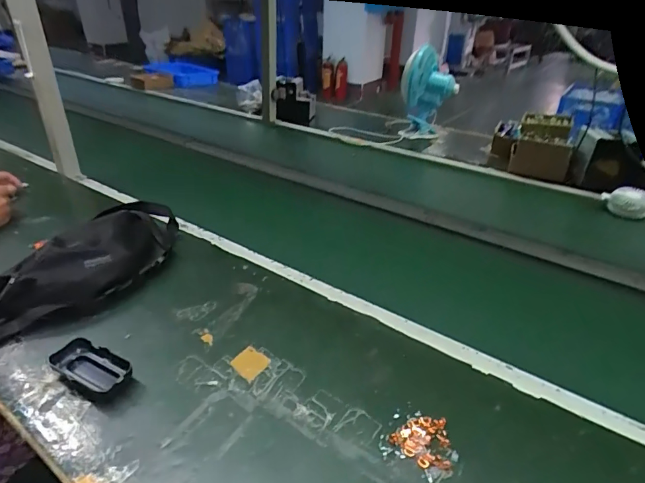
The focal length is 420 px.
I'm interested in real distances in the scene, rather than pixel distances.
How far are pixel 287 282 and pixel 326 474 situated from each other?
0.335 meters

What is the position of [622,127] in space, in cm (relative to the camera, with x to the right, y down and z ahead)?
(73.7, -28.0, 104.2)

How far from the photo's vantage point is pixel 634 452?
0.476m

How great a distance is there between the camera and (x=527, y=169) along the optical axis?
126.6cm

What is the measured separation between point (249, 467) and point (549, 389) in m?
0.392

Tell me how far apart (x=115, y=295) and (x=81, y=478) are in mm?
277

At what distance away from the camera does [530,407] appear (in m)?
0.528

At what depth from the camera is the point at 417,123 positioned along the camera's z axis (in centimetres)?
152.7

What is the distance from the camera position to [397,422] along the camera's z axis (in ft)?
1.673

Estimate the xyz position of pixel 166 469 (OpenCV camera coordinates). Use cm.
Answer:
(-16.9, 24.7, 46.0)

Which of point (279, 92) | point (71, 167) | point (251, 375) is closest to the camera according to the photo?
point (251, 375)

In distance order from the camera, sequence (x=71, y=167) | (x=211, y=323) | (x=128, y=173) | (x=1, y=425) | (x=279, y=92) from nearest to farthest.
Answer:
(x=211, y=323), (x=1, y=425), (x=71, y=167), (x=128, y=173), (x=279, y=92)

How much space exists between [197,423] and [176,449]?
1.40 inches

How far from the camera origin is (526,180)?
4.005 ft

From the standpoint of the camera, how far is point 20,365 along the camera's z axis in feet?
1.803

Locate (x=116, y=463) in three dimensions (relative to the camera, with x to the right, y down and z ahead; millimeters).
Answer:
(-224, 242, 462)

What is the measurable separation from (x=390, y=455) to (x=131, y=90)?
59.67 inches

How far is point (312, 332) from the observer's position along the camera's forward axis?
625mm

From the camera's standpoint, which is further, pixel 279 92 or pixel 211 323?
pixel 279 92

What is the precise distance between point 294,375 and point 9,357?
1.234 ft

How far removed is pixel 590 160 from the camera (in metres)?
1.103

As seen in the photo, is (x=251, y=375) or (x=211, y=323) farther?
(x=211, y=323)

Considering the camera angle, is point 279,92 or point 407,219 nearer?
point 407,219
